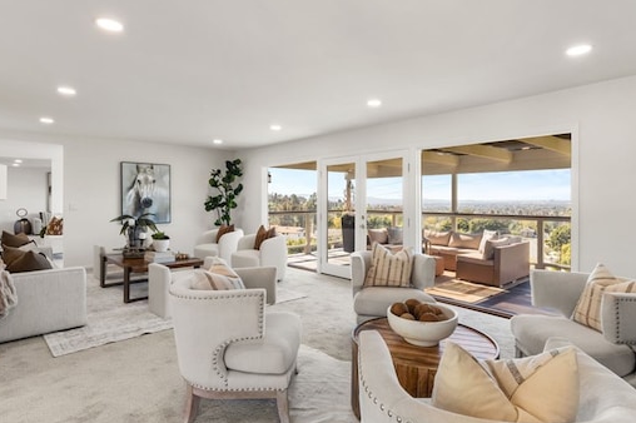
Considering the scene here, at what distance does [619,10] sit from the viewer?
205 cm

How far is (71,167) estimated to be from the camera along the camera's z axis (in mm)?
6257

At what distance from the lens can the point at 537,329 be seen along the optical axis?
7.57ft

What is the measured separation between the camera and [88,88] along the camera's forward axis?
145 inches

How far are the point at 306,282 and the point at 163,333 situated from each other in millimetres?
2484

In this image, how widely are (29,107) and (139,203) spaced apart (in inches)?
109

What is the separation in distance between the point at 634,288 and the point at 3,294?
452 cm

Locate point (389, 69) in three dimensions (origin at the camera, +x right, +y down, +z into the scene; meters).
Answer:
(0.60, -1.19, 3.06)

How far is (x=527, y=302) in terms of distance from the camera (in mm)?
4657

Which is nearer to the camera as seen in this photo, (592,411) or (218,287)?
(592,411)

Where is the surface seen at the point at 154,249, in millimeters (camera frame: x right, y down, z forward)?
(-2196, 508, 5115)

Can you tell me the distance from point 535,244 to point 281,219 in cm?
470

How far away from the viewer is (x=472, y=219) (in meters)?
6.87

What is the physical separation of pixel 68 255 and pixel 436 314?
635 centimetres

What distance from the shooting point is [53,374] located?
2711mm

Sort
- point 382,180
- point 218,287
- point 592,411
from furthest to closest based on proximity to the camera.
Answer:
point 382,180
point 218,287
point 592,411

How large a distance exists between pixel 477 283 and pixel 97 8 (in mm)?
5540

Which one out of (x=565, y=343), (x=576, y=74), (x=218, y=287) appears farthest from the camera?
(x=576, y=74)

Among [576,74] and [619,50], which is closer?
[619,50]

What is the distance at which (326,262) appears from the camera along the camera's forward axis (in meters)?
6.25

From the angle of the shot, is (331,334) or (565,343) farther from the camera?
(331,334)

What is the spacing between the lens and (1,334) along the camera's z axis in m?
3.26

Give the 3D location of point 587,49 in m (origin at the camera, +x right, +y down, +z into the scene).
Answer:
(1.94, -1.16, 2.59)
